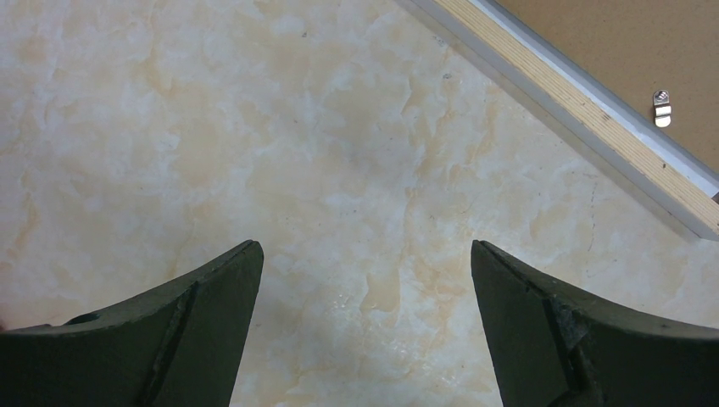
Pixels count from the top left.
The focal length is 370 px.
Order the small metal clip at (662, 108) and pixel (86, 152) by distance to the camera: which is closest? Pretty sure it's the small metal clip at (662, 108).
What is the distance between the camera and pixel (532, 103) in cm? Around 25.7 cm.
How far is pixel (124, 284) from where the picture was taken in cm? It's roughly 29.6 cm from the lens.
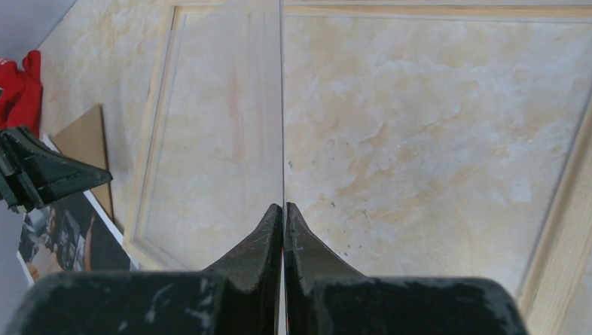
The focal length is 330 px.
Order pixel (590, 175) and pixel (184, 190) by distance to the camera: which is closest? Pretty sure it's pixel (590, 175).
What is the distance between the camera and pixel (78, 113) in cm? Around 55.9 cm.
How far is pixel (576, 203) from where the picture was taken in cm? It's roughly 19.0 cm from the lens.
